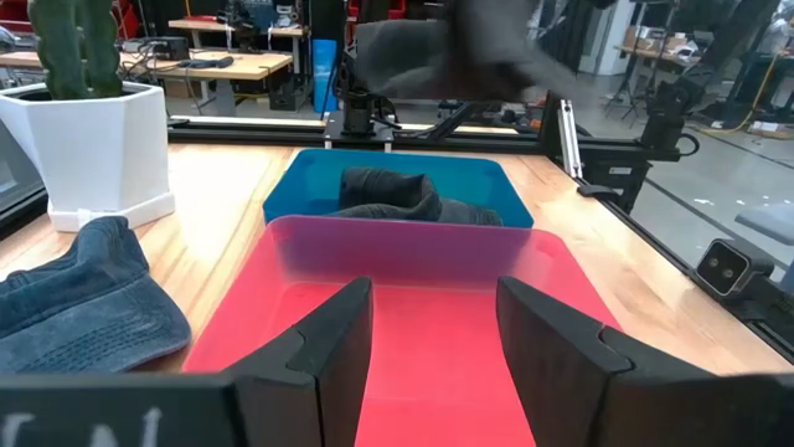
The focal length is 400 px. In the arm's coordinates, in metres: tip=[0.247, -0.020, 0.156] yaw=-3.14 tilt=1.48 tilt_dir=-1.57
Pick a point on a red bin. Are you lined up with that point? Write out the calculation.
Red bin: at (410, 348)
Where the gripper would land if lowered vertically: below the picture
Offset right in the picture ≈ 0.006 m
Offset up in the picture ≈ 0.153 m
Picture right, in the arm's axes = (cos(yaw), sin(yaw)) = (cos(-3.14), sin(-3.14)) = (-1.000, -0.002)
Picture up, in the arm's axes = (-sin(yaw), cos(yaw)) = (0.002, -1.000)
Move = offset right × picture right + offset up × picture up = 0.006 × (-1.000, -0.002) + 0.153 × (0.002, -1.000) = (-0.006, -0.153) m
New position = tip + move = (0.247, -0.020) + (-0.006, -0.153) = (0.241, -0.173) m
Length of the move = √((-0.006)² + (-0.153)²) = 0.153 m
Lined up (within 0.02 m)? 0.153 ≥ 0.02, so no
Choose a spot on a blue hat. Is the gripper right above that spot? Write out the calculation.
Blue hat: at (75, 309)
Where the gripper would land if lowered vertically: below the picture
Offset right in the picture ≈ -0.230 m
Offset up in the picture ≈ 0.132 m
Picture right, in the arm's axes = (cos(yaw), sin(yaw)) = (cos(-3.14), sin(-3.14)) = (-1.000, -0.002)
Picture up, in the arm's axes = (-sin(yaw), cos(yaw)) = (0.002, -1.000)
Move = offset right × picture right + offset up × picture up = -0.230 × (-1.000, -0.002) + 0.132 × (0.002, -1.000) = (0.230, -0.132) m
New position = tip + move = (0.247, -0.020) + (0.230, -0.132) = (0.477, -0.152) m
Length of the move = √(0.230² + (-0.132)²) = 0.265 m
Lined up (within 0.02 m)? 0.265 ≥ 0.02, so no
